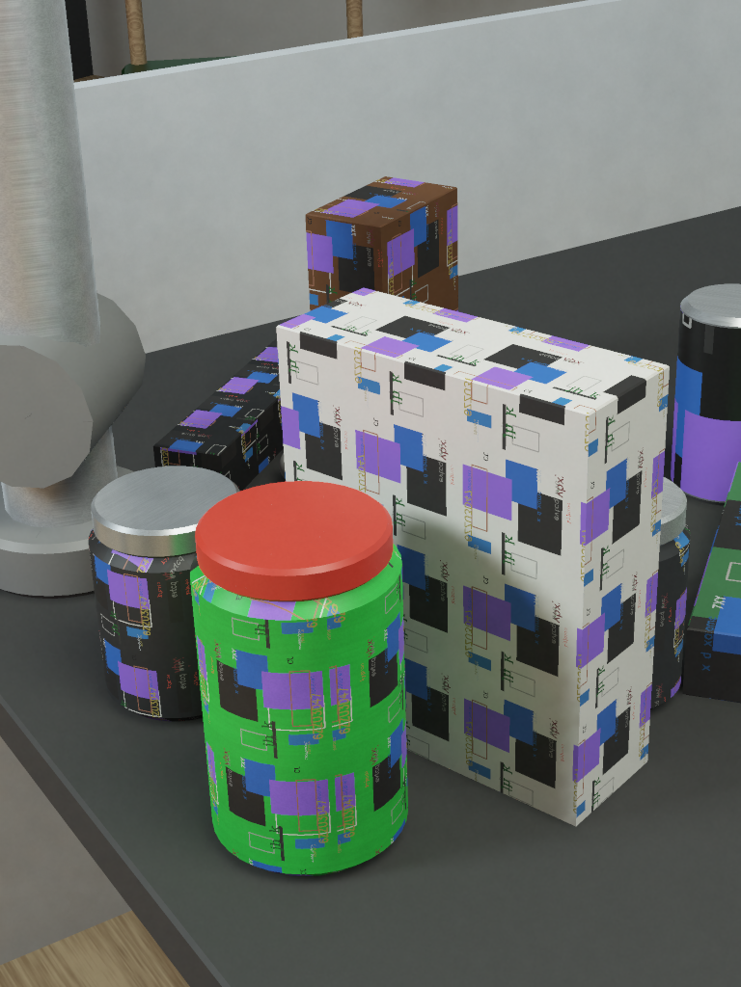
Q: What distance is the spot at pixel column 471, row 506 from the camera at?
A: 70.7 cm.
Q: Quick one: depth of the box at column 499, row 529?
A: 70.2 cm.
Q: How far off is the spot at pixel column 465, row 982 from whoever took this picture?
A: 65.6 cm.
